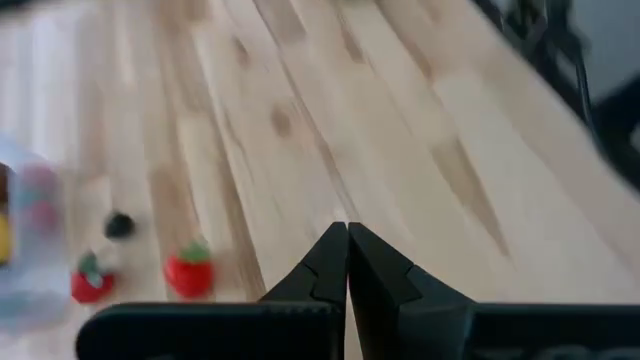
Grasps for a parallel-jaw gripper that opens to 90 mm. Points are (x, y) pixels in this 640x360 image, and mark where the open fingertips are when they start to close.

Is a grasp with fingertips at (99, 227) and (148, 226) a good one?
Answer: Yes

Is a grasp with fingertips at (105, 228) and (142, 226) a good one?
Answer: Yes

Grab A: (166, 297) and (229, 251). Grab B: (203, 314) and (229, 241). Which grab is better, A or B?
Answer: A

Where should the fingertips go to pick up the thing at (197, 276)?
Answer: [[184, 309], [211, 237]]

